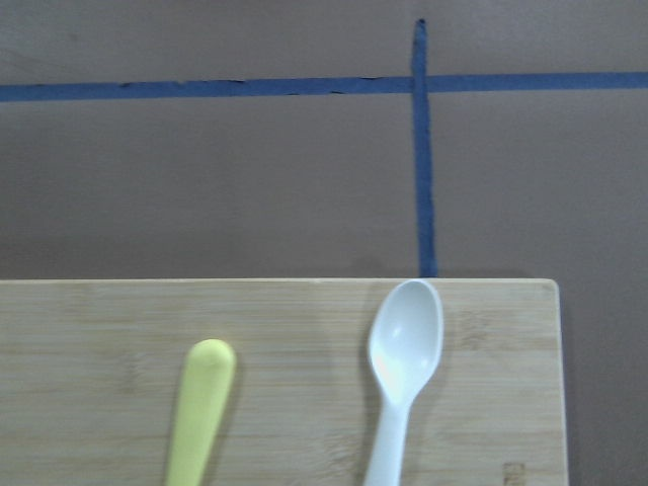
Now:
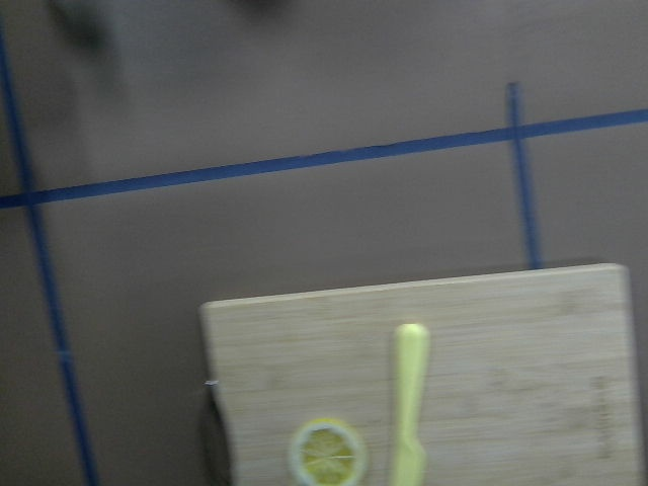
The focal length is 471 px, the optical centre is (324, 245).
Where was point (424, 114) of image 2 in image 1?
[295, 48]
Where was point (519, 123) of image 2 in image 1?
[427, 72]
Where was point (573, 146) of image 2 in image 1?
[495, 111]
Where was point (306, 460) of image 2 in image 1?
out of view
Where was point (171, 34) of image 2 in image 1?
out of view
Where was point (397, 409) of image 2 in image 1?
out of view
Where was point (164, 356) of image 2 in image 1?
out of view
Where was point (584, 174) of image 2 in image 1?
[510, 151]
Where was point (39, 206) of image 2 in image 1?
out of view
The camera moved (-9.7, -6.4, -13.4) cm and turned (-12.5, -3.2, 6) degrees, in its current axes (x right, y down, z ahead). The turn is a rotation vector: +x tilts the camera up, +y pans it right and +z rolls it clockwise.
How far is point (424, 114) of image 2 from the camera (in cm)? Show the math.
In image 1: (295, 48)
Lens distortion: small
Corrected for the turn = (295, 48) rotated by (12.5, 3.2, -6) degrees = (291, -83)
Disparity in y = -83 - 114 = -197 px
Pixels from centre = -83 - 245 = -328 px
Depth = (focal length * move down - pixels from centre * move ahead) / disparity = (471 * (-6.4) - (-328) * (-13.4)) / (-197) = (-3014.4 - 4395.2) / (-197) = -7409.6 / (-197) = 37.6 cm
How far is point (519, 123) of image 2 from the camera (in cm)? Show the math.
In image 1: (427, 72)
Lens distortion: small
Corrected for the turn = (427, 72) rotated by (12.5, 3.2, -6) degrees = (442, -74)
Disparity in y = -74 - 123 = -197 px
Pixels from centre = -74 - 245 = -319 px
Depth = (focal length * move down - pixels from centre * move ahead) / disparity = (471 * (-6.4) - (-319) * (-13.4)) / (-197) = (-3014.4 - 4274.6) / (-197) = -7289 / (-197) = 37.0 cm
